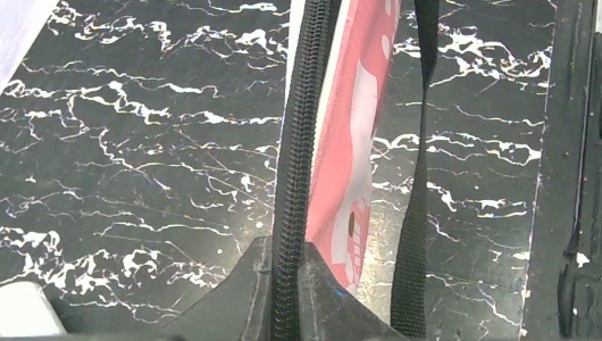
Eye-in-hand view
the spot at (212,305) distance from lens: 9.2 centimeters.
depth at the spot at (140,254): 52.2 centimeters.
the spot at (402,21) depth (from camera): 59.6 centimeters.
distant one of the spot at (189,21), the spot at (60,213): The spot at (189,21).
